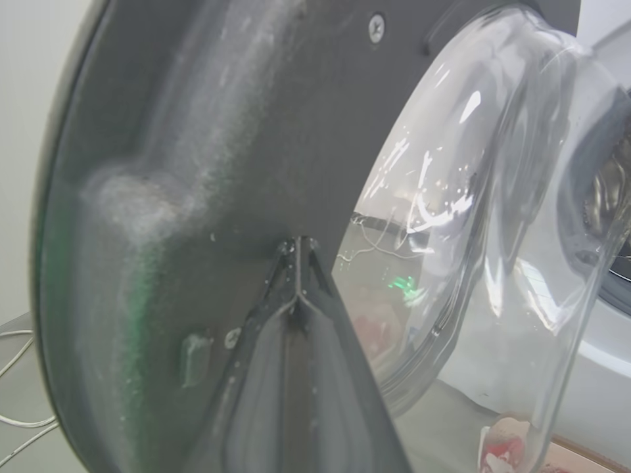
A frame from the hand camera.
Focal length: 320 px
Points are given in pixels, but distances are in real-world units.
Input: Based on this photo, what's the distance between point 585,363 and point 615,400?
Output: ~7.4 centimeters
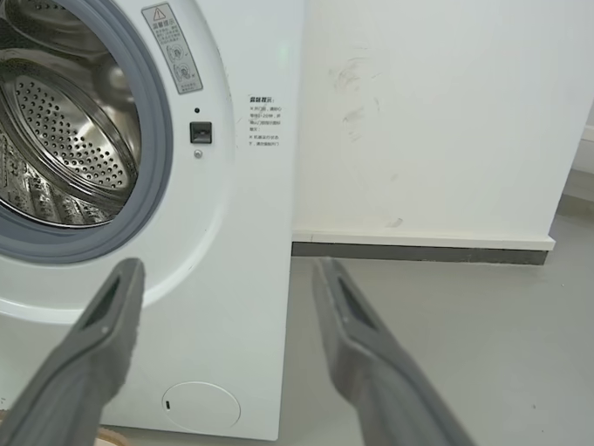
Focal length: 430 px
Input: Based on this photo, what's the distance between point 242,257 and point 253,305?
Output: ~6.7 centimeters
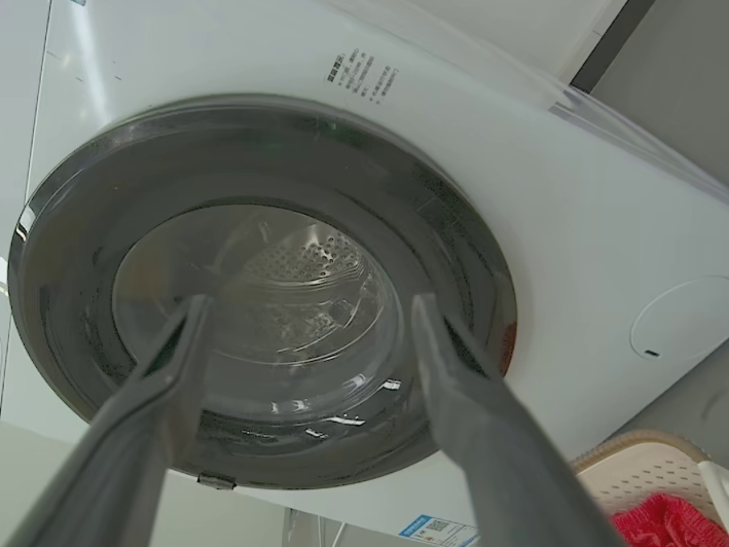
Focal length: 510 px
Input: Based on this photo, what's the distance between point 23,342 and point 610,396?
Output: ~67.0 centimeters
